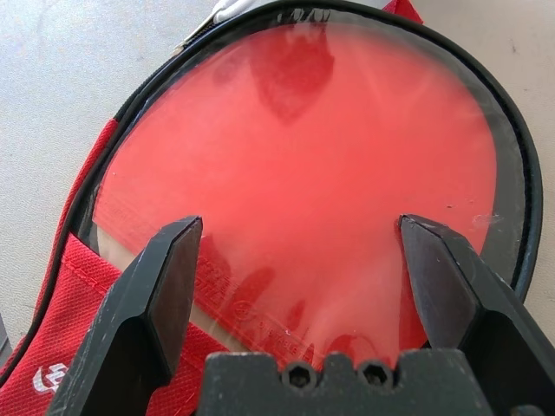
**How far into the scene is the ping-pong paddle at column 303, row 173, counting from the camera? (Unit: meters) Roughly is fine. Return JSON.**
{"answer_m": 0.14}

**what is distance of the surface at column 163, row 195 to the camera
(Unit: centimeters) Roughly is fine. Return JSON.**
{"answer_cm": 14}

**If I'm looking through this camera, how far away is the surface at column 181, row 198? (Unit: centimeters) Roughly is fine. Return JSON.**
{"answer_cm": 14}

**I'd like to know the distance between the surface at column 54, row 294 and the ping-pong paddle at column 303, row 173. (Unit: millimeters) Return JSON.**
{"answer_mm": 106}

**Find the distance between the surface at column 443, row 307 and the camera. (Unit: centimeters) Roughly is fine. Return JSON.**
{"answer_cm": 9}

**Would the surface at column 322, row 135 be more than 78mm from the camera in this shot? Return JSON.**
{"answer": true}

